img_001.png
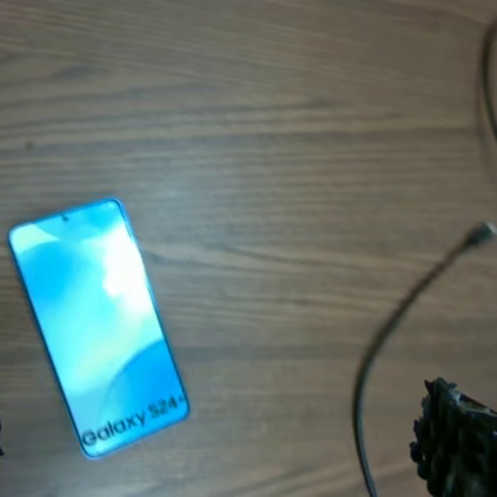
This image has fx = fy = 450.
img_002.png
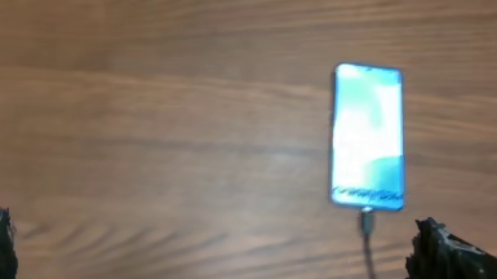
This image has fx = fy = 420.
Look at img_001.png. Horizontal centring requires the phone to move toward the right.
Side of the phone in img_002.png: right.
